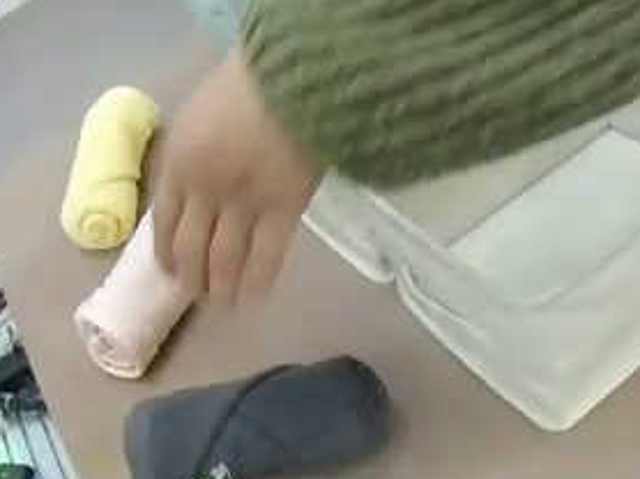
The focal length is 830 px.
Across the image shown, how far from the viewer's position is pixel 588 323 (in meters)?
0.526

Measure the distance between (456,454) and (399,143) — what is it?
0.324 meters

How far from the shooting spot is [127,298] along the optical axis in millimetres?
743

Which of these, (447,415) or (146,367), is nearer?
(447,415)

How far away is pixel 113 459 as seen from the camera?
723 millimetres

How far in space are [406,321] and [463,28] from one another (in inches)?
15.83

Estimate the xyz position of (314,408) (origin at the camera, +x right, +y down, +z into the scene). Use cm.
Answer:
(-0.6, 12.2, 59.8)

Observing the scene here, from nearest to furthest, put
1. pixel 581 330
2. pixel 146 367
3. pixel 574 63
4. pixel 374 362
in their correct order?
pixel 574 63 → pixel 581 330 → pixel 374 362 → pixel 146 367

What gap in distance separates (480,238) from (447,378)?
143 millimetres

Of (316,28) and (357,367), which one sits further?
(357,367)

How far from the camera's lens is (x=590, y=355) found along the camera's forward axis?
549mm

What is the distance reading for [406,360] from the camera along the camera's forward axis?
0.683m

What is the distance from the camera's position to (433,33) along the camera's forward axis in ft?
1.130

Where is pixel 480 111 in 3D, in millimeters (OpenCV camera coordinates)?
(67, -55, 348)

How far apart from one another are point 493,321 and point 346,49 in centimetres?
25.0

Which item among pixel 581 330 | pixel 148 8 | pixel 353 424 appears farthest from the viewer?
pixel 148 8

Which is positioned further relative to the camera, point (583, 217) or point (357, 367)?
point (583, 217)

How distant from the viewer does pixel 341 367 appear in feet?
2.023

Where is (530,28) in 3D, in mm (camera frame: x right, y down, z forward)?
(87, -89, 336)

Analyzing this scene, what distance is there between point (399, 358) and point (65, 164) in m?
0.615

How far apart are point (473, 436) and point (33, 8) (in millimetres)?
4145

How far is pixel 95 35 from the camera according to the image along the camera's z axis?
11.733ft

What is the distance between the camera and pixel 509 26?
33.7 cm
